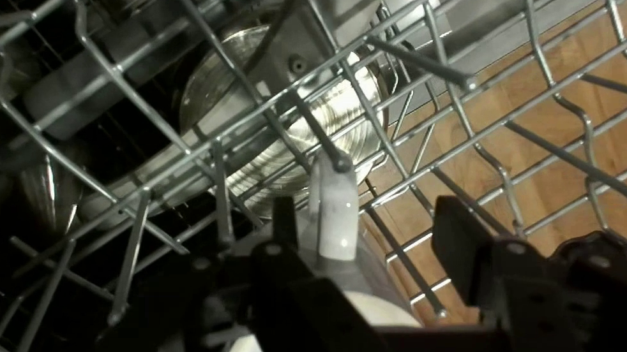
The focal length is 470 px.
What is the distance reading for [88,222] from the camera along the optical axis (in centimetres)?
21.0

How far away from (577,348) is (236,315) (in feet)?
0.238

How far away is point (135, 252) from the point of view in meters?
0.172

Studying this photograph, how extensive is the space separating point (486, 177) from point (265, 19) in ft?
2.400

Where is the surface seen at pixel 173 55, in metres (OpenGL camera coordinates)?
(-0.058, 0.050, -0.193)

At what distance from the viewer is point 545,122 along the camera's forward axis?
0.969 meters

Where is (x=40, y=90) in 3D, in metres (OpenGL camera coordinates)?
(-0.112, 0.035, -0.186)

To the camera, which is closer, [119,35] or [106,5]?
[119,35]

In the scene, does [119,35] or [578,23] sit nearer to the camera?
[119,35]

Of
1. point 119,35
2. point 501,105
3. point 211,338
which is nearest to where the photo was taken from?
point 211,338

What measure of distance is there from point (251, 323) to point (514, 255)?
0.073 metres

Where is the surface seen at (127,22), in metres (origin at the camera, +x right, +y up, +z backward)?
(-0.075, 0.062, -0.185)

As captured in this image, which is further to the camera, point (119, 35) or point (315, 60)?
point (315, 60)

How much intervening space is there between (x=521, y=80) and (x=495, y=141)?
0.418ft

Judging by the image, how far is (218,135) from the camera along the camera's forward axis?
0.210 meters

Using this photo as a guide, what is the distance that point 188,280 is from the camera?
0.109 metres

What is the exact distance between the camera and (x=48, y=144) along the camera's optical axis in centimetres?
18.5

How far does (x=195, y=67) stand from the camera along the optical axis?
1.324 feet

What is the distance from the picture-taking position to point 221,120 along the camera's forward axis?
249mm

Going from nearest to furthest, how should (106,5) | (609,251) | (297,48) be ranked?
(297,48) < (609,251) < (106,5)

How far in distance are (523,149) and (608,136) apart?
0.596 ft

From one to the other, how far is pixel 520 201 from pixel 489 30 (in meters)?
0.514

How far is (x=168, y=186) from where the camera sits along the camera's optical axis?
0.247 meters
